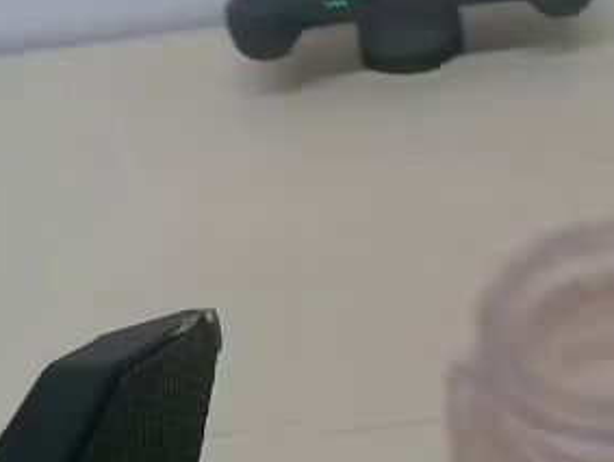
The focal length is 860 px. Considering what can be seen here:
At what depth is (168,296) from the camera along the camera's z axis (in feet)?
1.239

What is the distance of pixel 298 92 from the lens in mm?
518

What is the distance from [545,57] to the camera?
495mm

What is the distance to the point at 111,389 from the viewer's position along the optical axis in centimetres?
7.7

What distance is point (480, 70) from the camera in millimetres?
497

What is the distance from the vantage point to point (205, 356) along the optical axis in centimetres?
10.3
